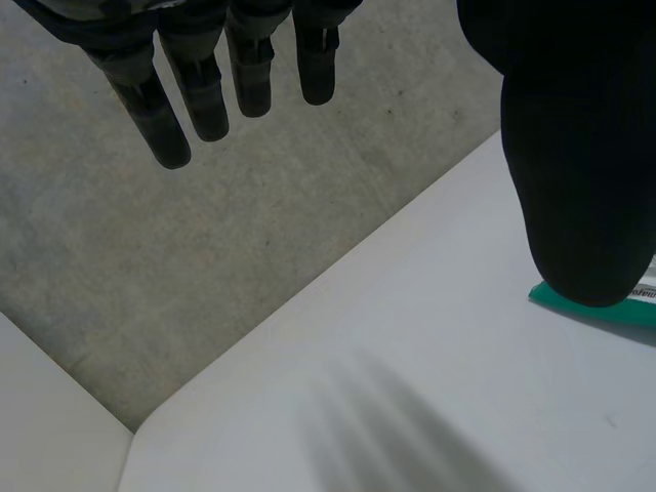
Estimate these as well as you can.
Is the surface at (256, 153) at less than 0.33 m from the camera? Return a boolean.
False
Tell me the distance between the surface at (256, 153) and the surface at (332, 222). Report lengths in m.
0.172 m.
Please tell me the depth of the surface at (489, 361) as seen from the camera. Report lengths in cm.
29.7 cm.
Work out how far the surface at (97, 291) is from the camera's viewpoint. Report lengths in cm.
60.6 cm.
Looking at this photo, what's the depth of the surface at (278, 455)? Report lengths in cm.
35.5 cm.
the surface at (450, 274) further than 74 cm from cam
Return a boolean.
False
